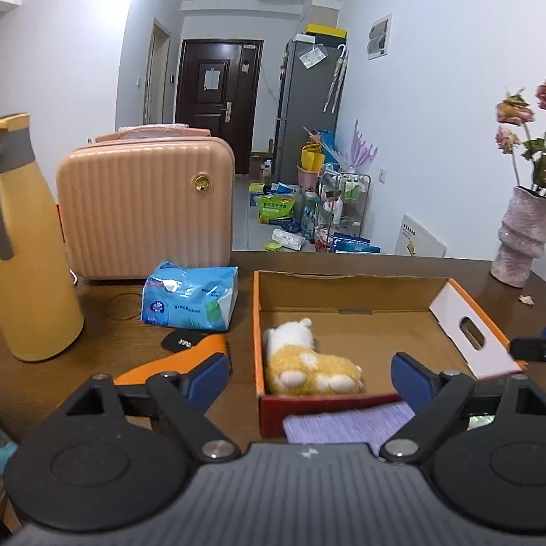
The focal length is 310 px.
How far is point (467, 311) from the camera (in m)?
0.44
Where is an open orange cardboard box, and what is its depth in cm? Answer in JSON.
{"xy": [355, 303], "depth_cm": 48.9}
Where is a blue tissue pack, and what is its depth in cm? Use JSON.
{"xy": [191, 296], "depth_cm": 39.7}
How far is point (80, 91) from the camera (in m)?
1.65
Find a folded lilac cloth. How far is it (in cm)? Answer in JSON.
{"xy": [346, 424], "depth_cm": 23.8}
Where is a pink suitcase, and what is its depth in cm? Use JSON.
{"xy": [145, 210], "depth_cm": 42.1}
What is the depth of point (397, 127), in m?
1.67
